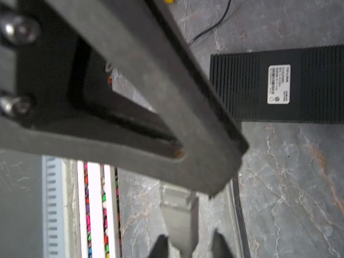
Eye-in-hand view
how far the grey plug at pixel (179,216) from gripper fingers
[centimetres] 2.5 centimetres
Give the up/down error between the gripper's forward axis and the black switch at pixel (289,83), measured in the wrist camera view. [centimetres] up by 3.5 centimetres
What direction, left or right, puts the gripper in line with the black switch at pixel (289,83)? right
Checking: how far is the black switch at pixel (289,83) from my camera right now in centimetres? 19.8 centimetres
